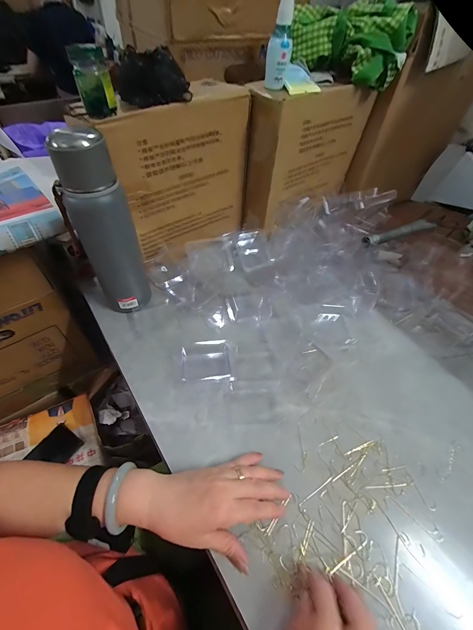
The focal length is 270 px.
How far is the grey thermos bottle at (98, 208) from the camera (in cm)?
40.8
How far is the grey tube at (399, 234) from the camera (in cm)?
56.3
